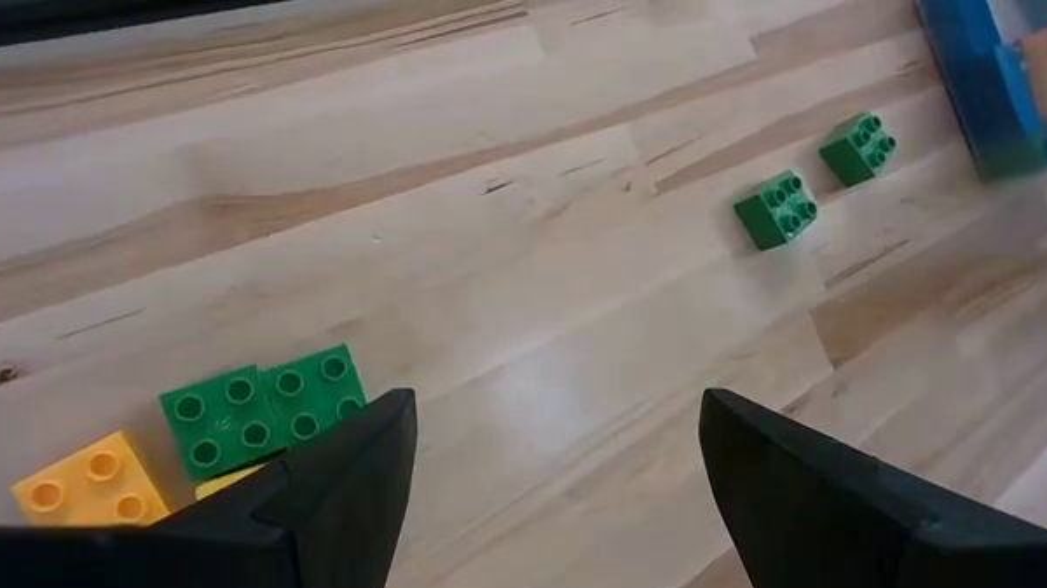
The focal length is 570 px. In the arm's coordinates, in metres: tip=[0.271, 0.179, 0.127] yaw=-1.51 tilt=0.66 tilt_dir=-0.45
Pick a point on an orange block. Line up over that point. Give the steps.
Orange block: at (93, 491)
Going straight down, the gripper lands at: (420, 431)
Offset right in the image ≈ -0.109 m
Offset up in the image ≈ -0.019 m
Image right, in the arm's axes = (cos(yaw), sin(yaw)) = (cos(-1.51), sin(-1.51)) = (0.061, -0.998)
Image up, in the arm's axes = (-sin(yaw), cos(yaw)) = (0.998, 0.061)
Move = offset right · image right + offset up · image up = -0.109 · (0.061, -0.998) + (-0.019) · (0.998, 0.061) = (-0.026, 0.108) m
New position = tip + move = (0.271, 0.179) + (-0.026, 0.108) = (0.245, 0.287) m
Length of the move = √((-0.026)² + 0.108²) = 0.111 m
Lined up before the move (within 0.02 m)? 0.111 ≥ 0.02, so no
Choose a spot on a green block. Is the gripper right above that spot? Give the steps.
Green block: at (775, 211)
Going straight down, the gripper lands at: (420, 431)
Offset right in the image ≈ 0.189 m
Offset up in the image ≈ 0.119 m
Image right, in the arm's axes = (cos(yaw), sin(yaw)) = (cos(-1.51), sin(-1.51)) = (0.061, -0.998)
Image up, in the arm's axes = (-sin(yaw), cos(yaw)) = (0.998, 0.061)
Move = offset right · image right + offset up · image up = 0.189 · (0.061, -0.998) + 0.119 · (0.998, 0.061) = (0.130, -0.181) m
New position = tip + move = (0.271, 0.179) + (0.130, -0.181) = (0.401, -0.002) m
Length of the move = √(0.130² + (-0.181)²) = 0.223 m
Lined up (within 0.02 m)? 0.223 ≥ 0.02, so no
